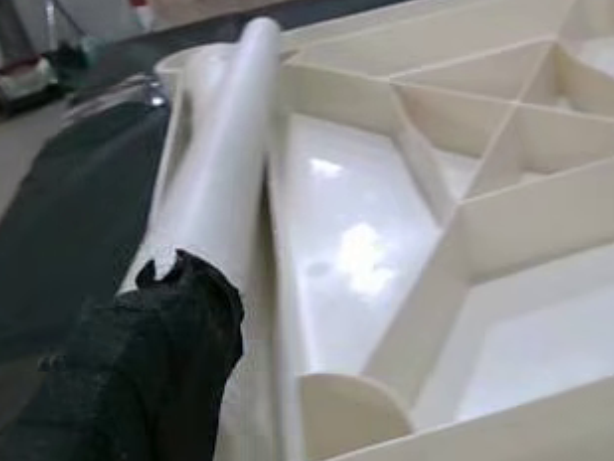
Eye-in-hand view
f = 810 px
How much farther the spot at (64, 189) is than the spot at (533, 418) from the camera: 32.3 centimetres.
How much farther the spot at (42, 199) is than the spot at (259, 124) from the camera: 11.3 centimetres.
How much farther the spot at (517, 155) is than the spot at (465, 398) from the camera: 11.6 centimetres.
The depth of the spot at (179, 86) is 53.9 centimetres.
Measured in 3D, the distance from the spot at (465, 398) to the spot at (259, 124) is 19.2 centimetres.
